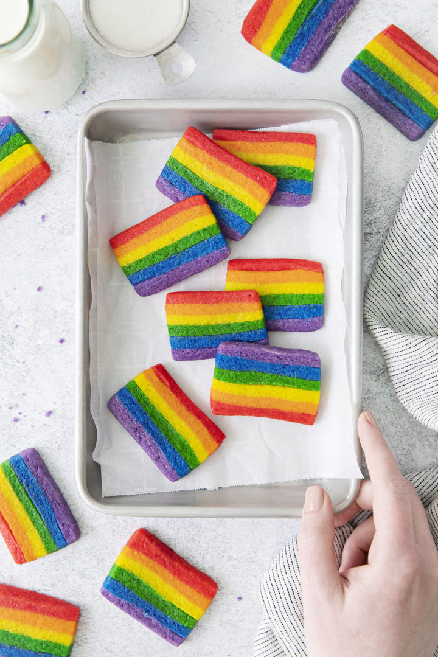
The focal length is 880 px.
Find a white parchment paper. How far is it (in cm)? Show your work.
Pixel: (149, 340)
Endpoints: (175, 140), (246, 482)
Apparent span = sqrt((246 - 175)^2 + (482 - 140)^2) = 349 px
Actual span: about 20.5 cm
Depth = focal length * actual span / apparent span = 880 * 20.5 / 349 = 51.7 cm
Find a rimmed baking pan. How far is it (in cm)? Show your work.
Pixel: (173, 125)
Endpoints: (206, 516), (222, 99)
Apparent span = sqrt((222 - 206)^2 + (516 - 99)^2) = 417 px
Actual span: about 23.9 cm
Depth = focal length * actual span / apparent span = 880 * 23.9 / 417 = 50.4 cm
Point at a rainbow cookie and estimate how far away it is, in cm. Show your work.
Pixel: (170, 246)
Endpoints: (123, 269), (216, 223)
Apparent span = sqrt((216 - 123)^2 + (269 - 223)^2) = 104 px
Actual span: about 6.0 cm
Depth = focal length * actual span / apparent span = 880 * 6.0 / 104 = 50.8 cm
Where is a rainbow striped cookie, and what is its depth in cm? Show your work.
Pixel: (216, 182)
Endpoints: (172, 153), (261, 210)
Apparent span = sqrt((261 - 172)^2 + (210 - 153)^2) = 106 px
Actual span: about 6.1 cm
Depth = focal length * actual span / apparent span = 880 * 6.1 / 106 = 50.6 cm
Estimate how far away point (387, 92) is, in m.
0.520
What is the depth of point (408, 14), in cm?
52.8
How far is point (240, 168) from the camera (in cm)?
50.0
